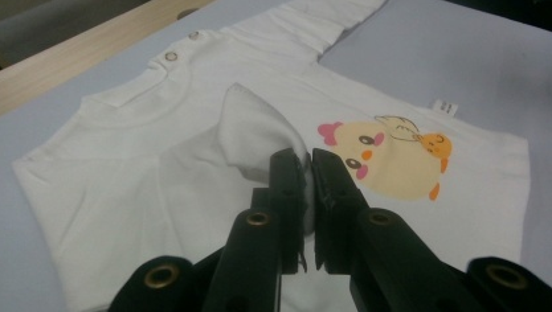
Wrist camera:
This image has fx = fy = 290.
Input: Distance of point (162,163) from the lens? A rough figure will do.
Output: 23 centimeters
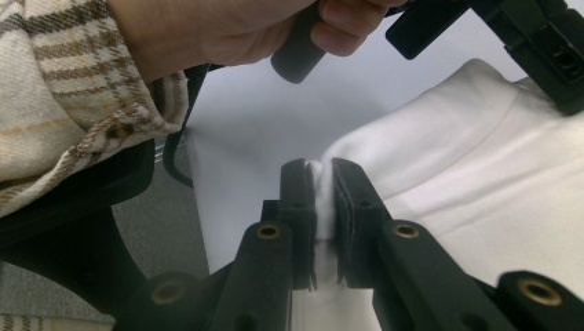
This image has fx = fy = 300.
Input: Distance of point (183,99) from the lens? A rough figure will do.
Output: 18 centimeters
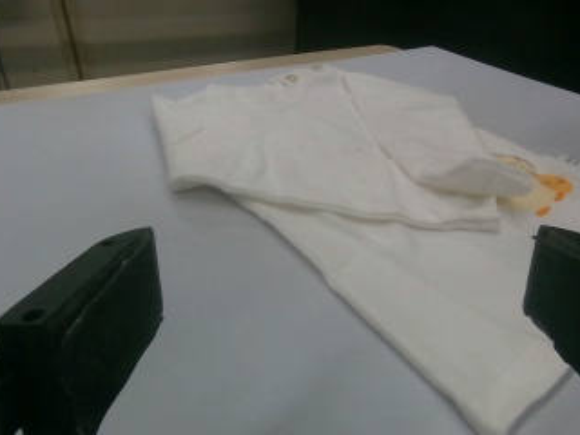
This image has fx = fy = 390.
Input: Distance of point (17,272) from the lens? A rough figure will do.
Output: 20 centimeters
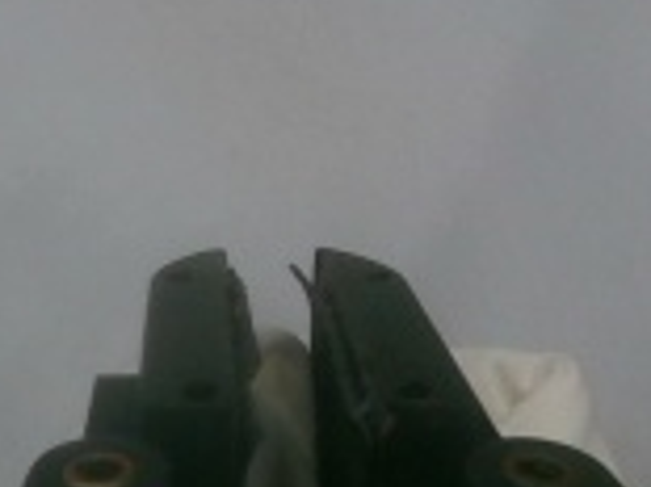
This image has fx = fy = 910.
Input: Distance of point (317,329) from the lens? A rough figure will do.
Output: 10 centimeters
